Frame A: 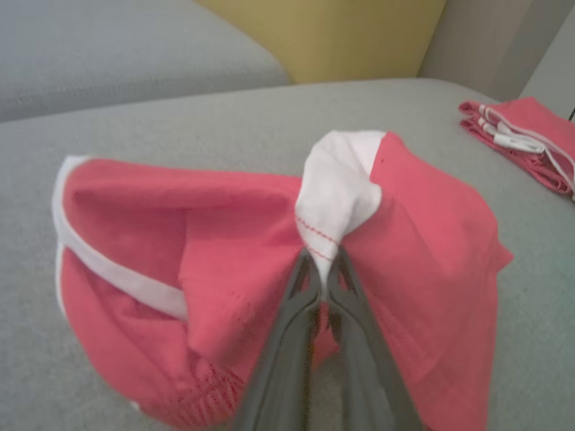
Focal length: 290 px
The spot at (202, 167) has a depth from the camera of 229 millimeters.
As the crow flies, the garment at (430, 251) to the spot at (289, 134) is 196 millimeters.
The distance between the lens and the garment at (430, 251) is 114 millimeters.
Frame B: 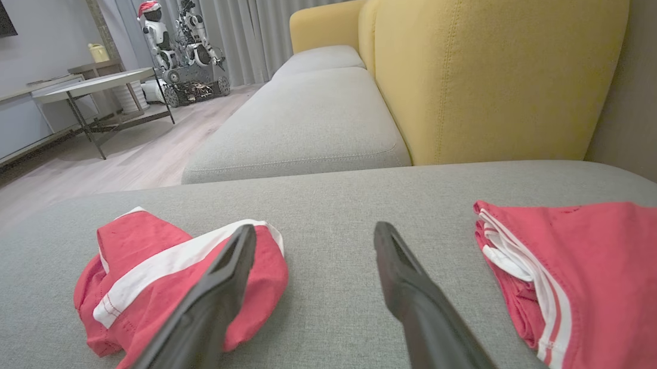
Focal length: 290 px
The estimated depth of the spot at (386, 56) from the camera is 1096 millimeters.
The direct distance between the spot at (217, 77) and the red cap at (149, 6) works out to 1024 millimeters.
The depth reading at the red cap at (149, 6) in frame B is 3173 millimeters.
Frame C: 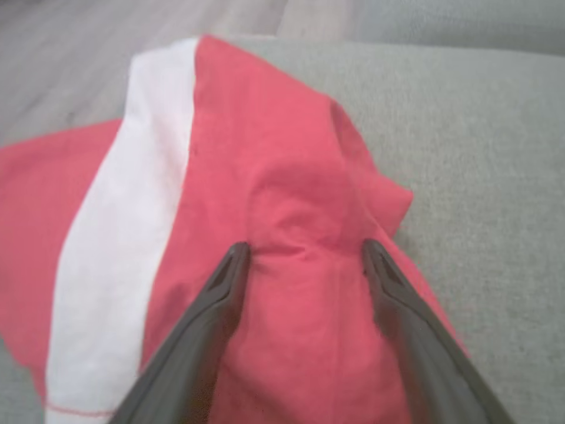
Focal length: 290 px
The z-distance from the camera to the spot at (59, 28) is 1138 millimeters.
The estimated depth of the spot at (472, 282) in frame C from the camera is 104 millimeters.
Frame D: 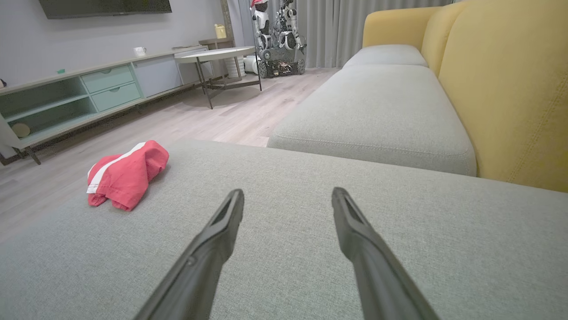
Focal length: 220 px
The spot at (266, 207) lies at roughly 325 millimeters from the camera.
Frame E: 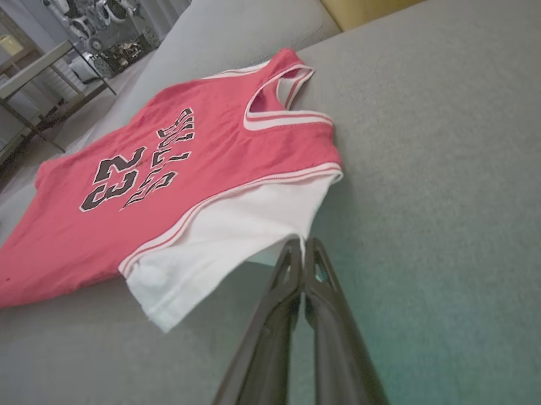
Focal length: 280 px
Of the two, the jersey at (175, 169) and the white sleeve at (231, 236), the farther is the jersey.
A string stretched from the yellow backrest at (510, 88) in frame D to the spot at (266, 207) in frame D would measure 572 millimeters.
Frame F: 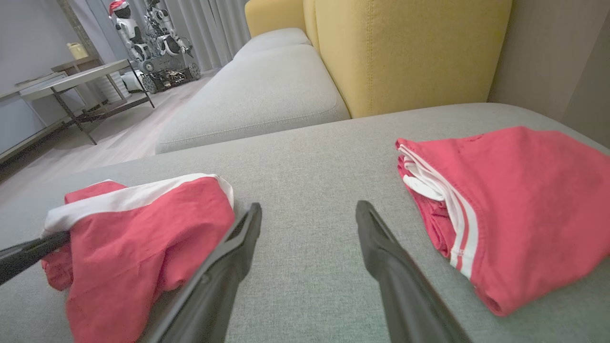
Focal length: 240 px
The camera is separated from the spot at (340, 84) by 744 millimeters.
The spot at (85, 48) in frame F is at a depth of 2434 millimeters.
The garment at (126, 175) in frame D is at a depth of 380 millimeters.
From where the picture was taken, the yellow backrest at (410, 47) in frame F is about 458 millimeters away.
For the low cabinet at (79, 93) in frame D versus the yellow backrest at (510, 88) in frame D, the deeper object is the low cabinet.
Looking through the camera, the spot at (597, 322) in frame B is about 198 millimeters away.
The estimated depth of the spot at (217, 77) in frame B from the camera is 3330 millimeters.
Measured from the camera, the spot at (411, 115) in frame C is 160 millimeters away.
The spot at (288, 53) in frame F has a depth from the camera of 1168 millimeters.
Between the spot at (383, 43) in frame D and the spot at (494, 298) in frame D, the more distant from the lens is the spot at (383, 43) in frame D.
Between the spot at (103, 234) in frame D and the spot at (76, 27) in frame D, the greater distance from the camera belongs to the spot at (76, 27) in frame D.
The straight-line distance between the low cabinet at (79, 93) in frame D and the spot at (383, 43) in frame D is 2946 millimeters.
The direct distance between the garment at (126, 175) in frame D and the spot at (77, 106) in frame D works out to 2103 millimeters.
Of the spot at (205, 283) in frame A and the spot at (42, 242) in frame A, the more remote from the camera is the spot at (42, 242) in frame A.
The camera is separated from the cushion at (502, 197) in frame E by 150 millimeters.
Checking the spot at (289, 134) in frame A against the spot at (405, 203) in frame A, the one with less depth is the spot at (405, 203) in frame A.
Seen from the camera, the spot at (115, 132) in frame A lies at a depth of 260 millimeters.
